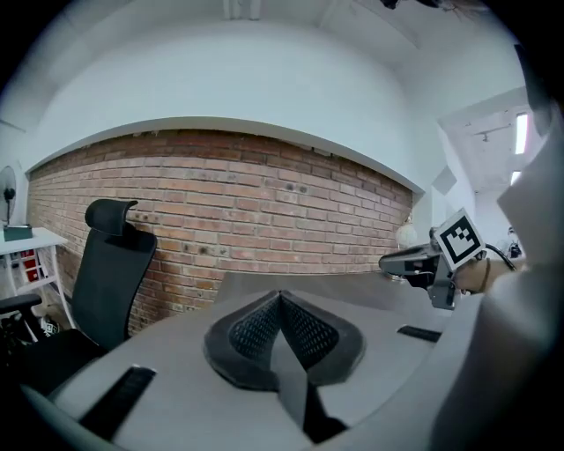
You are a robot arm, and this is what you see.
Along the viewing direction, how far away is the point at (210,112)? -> I'd say 0.419 metres.
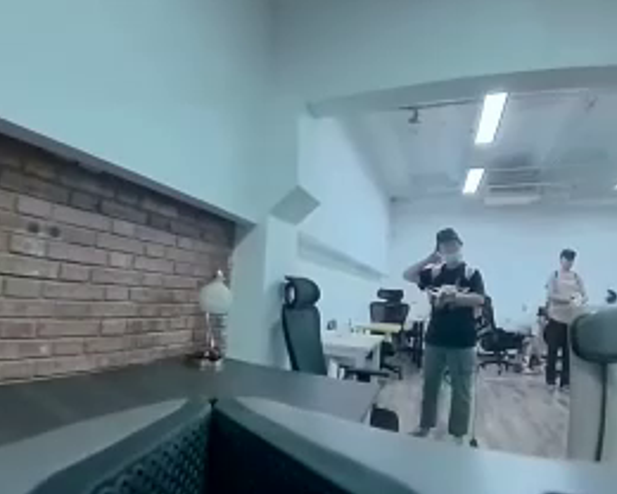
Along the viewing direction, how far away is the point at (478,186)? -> I'd say 5.553 metres.
